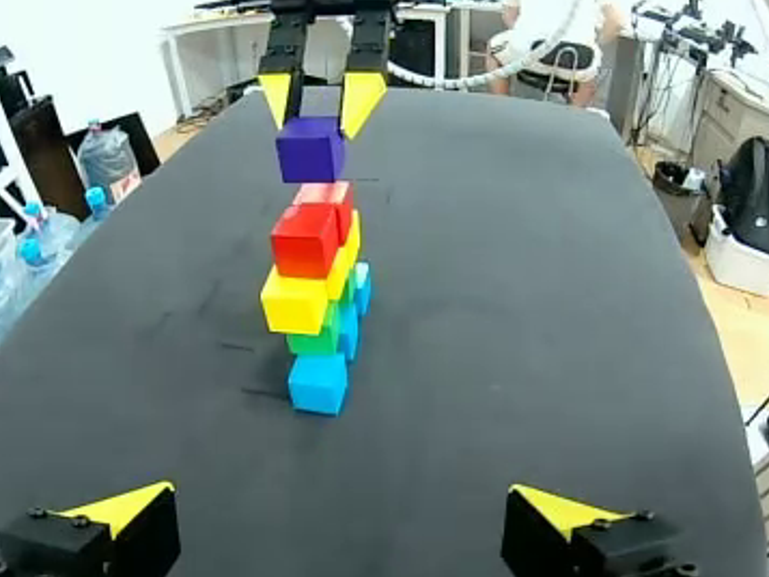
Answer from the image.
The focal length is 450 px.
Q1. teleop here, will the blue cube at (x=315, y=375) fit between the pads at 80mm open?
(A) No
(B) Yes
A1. (B)

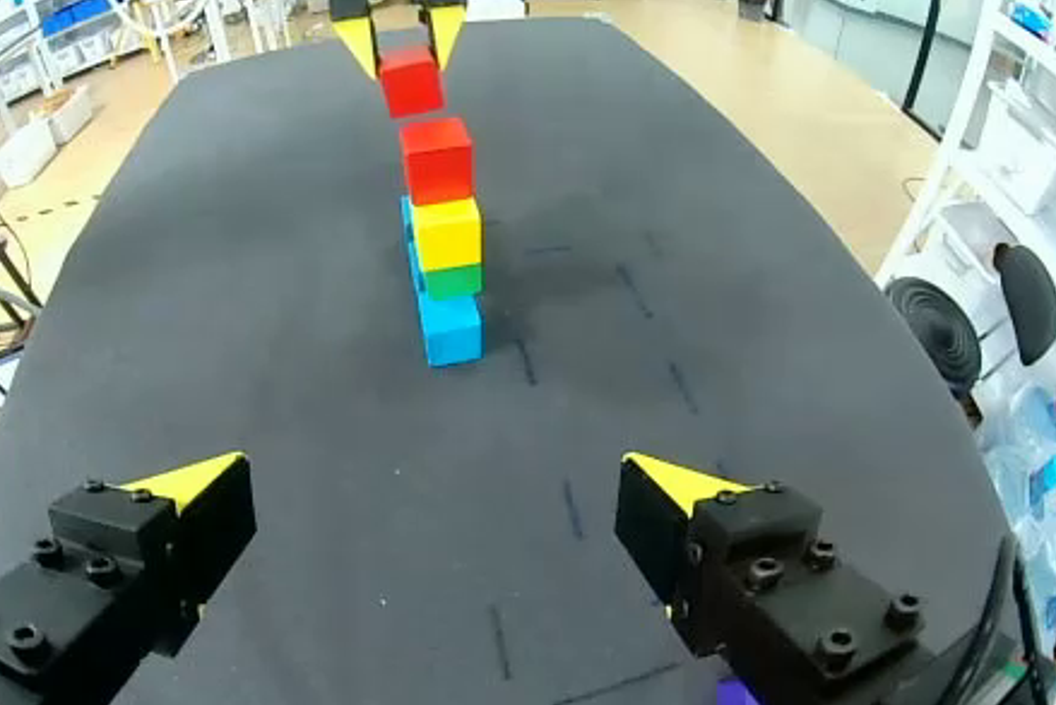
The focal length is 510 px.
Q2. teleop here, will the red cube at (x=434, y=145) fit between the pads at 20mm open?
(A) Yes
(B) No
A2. (B)

